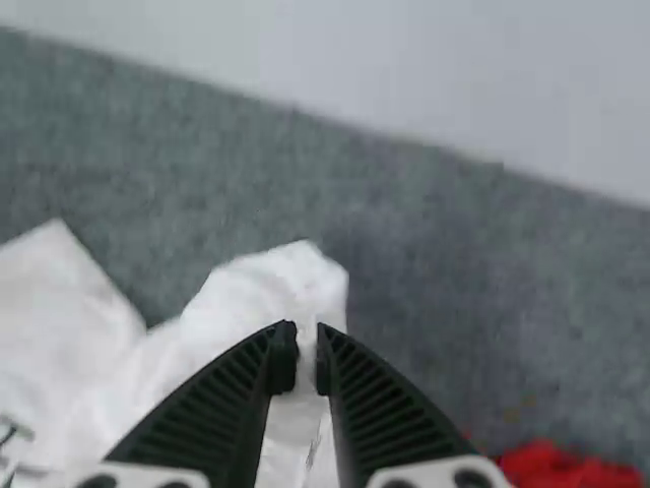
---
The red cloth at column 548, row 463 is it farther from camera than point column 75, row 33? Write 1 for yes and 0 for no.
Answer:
0
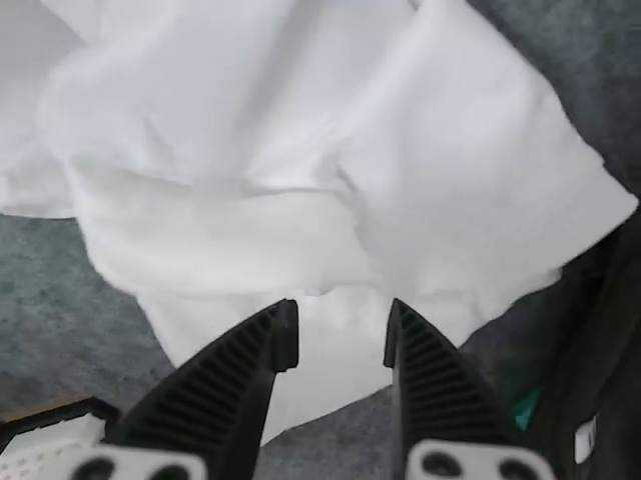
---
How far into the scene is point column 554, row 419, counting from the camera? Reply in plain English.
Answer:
About 181 mm.
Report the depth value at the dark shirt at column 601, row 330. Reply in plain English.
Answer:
Estimated at 161 mm.
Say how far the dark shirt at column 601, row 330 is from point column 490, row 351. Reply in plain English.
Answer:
59 mm or so.
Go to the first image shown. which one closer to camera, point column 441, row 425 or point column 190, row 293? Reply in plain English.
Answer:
The closer one is point column 441, row 425.
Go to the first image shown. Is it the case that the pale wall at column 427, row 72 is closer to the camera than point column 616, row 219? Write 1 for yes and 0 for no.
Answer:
1
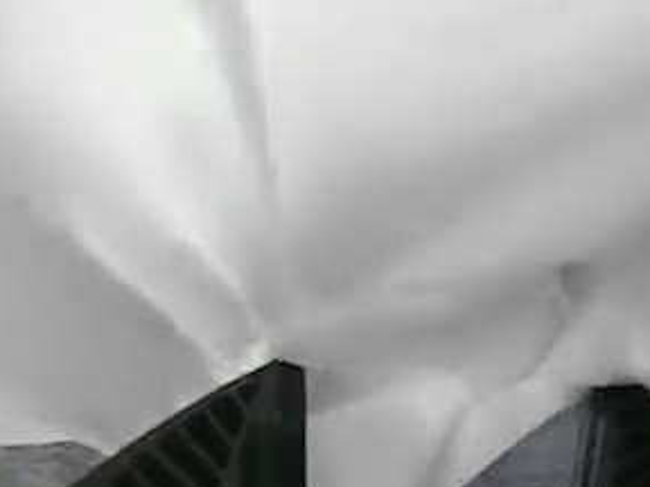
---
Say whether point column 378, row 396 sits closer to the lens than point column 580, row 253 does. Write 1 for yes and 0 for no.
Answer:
0
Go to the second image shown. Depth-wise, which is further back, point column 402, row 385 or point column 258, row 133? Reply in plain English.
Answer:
The more distant is point column 258, row 133.
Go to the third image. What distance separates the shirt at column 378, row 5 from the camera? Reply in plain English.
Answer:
The depth is 86 mm.
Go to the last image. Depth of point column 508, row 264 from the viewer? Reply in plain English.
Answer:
The depth is 104 mm.
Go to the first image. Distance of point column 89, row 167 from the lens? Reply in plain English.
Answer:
263 mm from the camera.
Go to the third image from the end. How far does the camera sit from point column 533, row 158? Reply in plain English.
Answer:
About 314 mm.
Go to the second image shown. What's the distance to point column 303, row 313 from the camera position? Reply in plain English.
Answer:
It's roughly 202 mm from the lens.
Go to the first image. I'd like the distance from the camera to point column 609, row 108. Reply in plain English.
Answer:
Estimated at 262 mm.
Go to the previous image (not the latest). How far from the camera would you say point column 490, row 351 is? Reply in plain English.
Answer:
The camera is 212 mm from point column 490, row 351.
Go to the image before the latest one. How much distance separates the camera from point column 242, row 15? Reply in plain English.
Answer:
The depth is 146 mm.
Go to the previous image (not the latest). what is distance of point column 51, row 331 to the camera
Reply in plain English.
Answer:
I'd estimate 208 mm.
